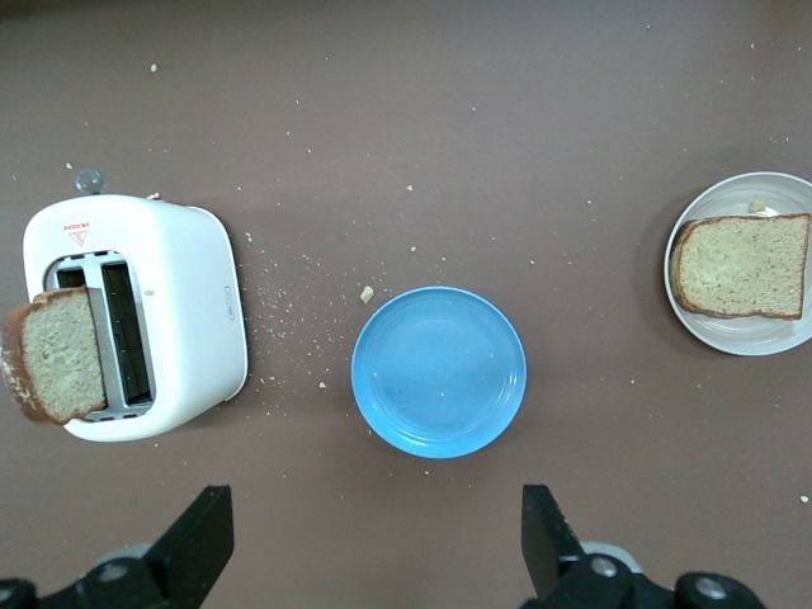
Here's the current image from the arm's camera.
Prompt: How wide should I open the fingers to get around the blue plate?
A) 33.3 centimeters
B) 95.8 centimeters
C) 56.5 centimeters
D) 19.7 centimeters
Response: D) 19.7 centimeters

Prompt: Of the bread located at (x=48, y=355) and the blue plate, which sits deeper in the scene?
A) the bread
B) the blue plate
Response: B) the blue plate

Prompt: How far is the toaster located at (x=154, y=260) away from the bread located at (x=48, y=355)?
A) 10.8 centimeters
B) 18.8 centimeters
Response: A) 10.8 centimeters

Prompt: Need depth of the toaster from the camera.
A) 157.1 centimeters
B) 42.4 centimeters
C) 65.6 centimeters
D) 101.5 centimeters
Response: B) 42.4 centimeters

